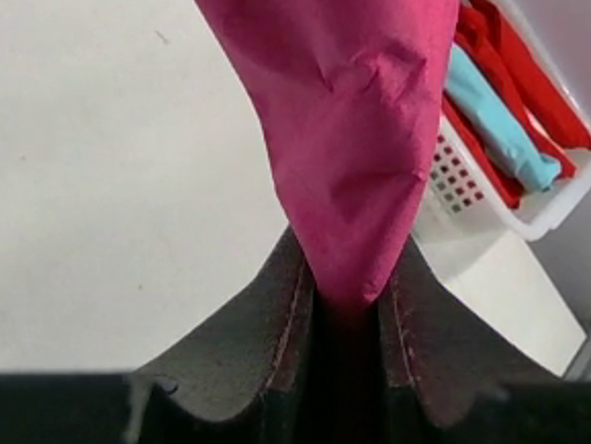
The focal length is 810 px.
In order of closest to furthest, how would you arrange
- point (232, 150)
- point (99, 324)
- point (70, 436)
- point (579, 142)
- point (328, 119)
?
point (70, 436), point (328, 119), point (99, 324), point (232, 150), point (579, 142)

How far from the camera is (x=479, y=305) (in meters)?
0.709

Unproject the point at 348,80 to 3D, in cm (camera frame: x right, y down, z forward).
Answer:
(0.6, -1.5, 8.3)

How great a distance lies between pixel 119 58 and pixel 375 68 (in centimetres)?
50.3

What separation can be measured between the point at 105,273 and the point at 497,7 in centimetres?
49.4

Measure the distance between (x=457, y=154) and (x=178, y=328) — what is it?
245mm

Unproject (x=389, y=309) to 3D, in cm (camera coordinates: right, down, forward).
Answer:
(1.2, 1.1, 10.0)

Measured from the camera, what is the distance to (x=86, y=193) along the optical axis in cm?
49.5

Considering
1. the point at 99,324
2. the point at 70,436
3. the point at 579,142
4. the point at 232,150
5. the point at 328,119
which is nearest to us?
the point at 70,436

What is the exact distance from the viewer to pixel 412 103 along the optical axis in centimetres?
8.4

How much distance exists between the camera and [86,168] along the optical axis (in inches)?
19.75

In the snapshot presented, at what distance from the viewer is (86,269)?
473 mm

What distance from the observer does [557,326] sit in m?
0.783

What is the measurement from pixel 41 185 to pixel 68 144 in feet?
0.117

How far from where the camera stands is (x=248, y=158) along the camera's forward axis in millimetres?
595

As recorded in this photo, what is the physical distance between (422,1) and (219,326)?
4.4 centimetres

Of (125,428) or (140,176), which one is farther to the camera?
(140,176)

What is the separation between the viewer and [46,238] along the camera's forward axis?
1.527ft

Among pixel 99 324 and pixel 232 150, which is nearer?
pixel 99 324

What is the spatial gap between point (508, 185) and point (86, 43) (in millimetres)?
356

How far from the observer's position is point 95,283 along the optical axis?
47.2 centimetres

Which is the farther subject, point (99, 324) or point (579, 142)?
point (579, 142)

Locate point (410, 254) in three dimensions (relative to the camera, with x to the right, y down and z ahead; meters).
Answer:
(0.018, 0.005, 0.122)
